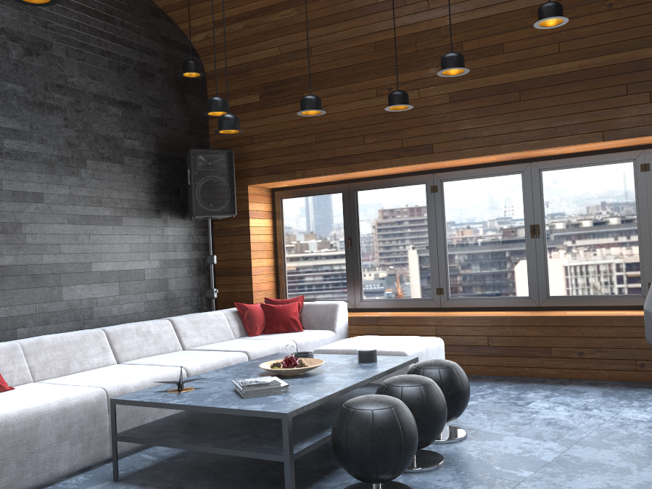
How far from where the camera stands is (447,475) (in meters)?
3.21

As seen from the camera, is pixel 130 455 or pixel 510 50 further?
pixel 510 50

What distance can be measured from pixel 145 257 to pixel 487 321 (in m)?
3.31

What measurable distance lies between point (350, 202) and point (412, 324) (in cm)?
156

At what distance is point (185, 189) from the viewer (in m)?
6.88

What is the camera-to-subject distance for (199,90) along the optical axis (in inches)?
282

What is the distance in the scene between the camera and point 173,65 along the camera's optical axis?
6.83m

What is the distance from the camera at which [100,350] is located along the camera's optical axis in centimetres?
459

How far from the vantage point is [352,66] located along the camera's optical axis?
6371 mm

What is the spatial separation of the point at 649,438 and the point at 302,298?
11.6ft

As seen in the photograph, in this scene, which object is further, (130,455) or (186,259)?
(186,259)

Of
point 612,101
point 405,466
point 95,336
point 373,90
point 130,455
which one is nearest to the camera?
point 405,466

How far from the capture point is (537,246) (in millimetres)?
5943

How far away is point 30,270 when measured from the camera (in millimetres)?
5231

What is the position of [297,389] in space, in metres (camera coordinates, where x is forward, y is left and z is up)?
(3.39, 0.15, -0.76)

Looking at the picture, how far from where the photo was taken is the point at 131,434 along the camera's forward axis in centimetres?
341

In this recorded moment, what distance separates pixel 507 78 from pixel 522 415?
116 inches

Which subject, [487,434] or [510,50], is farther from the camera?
[510,50]

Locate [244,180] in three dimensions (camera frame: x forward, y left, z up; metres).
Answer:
(7.03, 0.89, 0.70)

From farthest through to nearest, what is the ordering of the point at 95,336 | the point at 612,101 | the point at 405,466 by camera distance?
1. the point at 612,101
2. the point at 95,336
3. the point at 405,466

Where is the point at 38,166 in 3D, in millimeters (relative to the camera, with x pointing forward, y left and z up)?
(5340, 2373, 643)

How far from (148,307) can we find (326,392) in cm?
351

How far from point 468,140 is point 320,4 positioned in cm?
199
